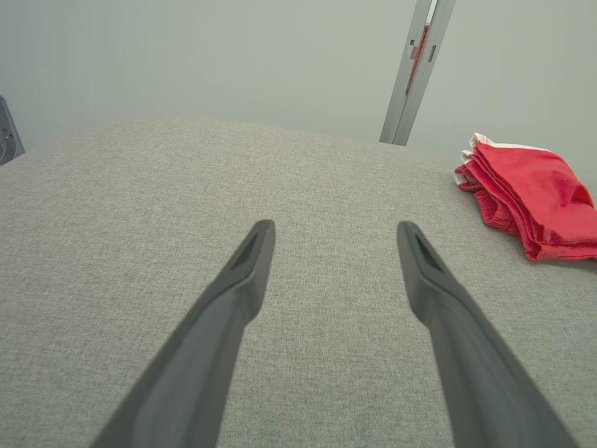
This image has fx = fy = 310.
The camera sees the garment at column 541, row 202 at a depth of 27.7 centimeters.
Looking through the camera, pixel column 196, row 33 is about 67.2 centimeters away.
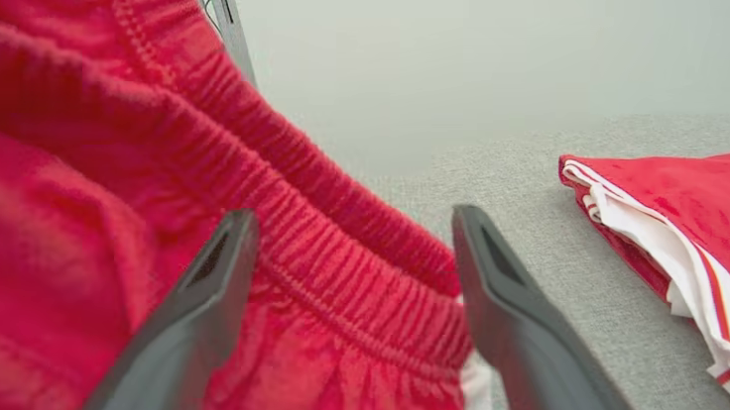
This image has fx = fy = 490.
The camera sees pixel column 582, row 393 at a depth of 6.9 centimeters.
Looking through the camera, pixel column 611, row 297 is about 26.2 centimeters away.
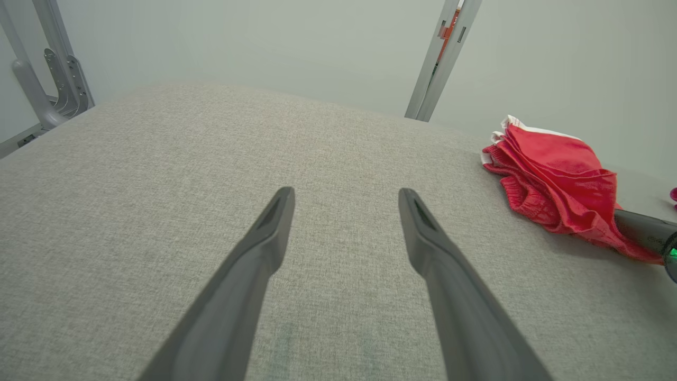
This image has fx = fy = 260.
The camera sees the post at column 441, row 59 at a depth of 65.3 centimeters.
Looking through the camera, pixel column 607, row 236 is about 21.9 centimeters away.
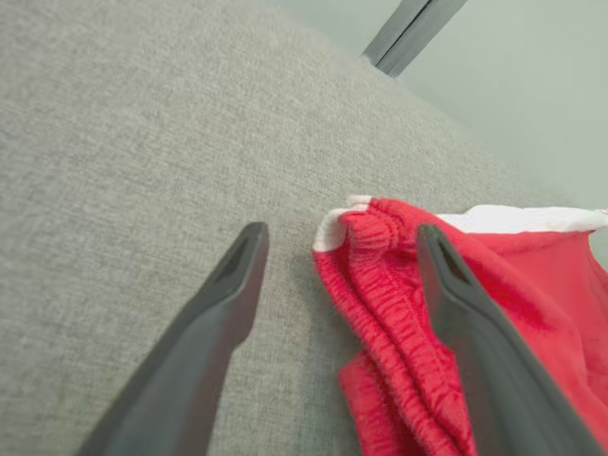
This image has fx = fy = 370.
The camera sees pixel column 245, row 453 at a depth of 11.6 centimeters.
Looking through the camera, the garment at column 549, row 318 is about 17.6 centimeters away.
